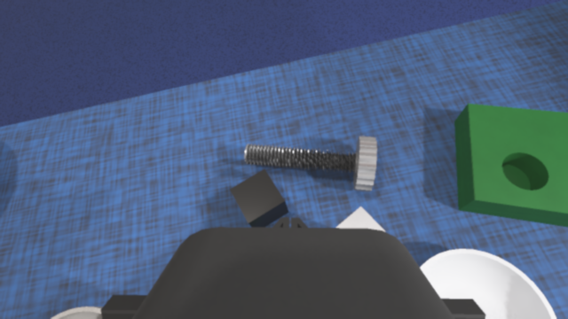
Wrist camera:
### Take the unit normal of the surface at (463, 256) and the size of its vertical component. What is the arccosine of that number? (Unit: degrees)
61

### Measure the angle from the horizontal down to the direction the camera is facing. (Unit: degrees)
63

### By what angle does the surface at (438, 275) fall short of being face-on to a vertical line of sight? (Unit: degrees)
43

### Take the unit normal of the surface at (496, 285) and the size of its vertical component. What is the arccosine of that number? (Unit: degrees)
42

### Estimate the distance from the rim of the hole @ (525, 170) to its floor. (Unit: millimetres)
22

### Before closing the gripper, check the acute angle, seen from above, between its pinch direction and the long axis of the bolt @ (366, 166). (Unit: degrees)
8

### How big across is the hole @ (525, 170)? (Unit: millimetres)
33

